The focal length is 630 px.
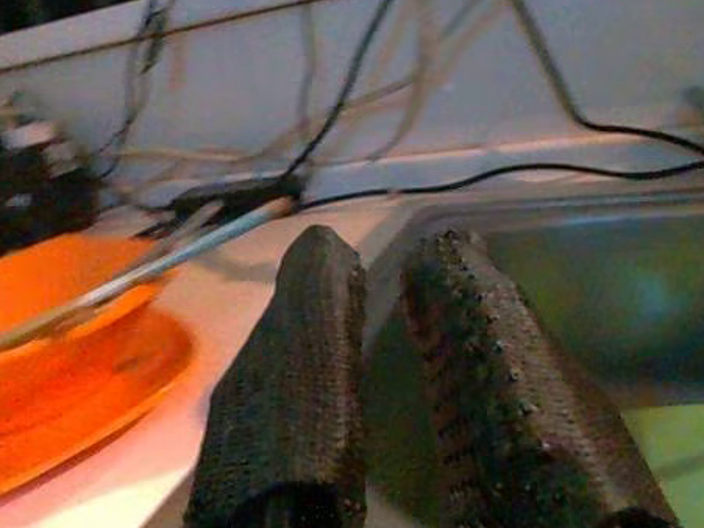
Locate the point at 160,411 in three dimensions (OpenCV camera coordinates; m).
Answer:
(-0.096, 0.073, 0.315)

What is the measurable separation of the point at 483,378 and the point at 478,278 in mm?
16

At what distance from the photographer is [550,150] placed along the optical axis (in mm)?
554

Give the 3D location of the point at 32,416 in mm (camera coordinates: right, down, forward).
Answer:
(-153, 72, 299)

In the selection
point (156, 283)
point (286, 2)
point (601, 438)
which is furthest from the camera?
point (286, 2)

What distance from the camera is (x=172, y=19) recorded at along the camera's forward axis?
623mm

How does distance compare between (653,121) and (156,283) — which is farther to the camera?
(653,121)

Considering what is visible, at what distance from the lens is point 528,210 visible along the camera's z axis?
0.508m

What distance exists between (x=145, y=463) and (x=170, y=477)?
0.019m

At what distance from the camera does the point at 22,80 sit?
0.763m

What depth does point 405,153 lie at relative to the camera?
2.013ft

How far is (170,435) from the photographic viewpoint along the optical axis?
0.965ft

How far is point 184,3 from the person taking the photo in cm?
61.0

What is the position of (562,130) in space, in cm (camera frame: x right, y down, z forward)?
(18.5, -11.8, 55.0)

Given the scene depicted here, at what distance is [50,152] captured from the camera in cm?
68.8

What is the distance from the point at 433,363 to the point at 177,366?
27.6cm

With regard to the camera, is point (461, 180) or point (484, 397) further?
point (461, 180)

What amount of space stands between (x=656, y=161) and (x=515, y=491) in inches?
20.71

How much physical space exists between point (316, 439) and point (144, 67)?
0.687 meters

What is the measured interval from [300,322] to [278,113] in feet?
1.891

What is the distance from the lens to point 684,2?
475 millimetres

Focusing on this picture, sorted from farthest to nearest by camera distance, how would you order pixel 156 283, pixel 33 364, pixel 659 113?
pixel 659 113 > pixel 156 283 > pixel 33 364

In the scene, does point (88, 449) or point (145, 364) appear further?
point (145, 364)
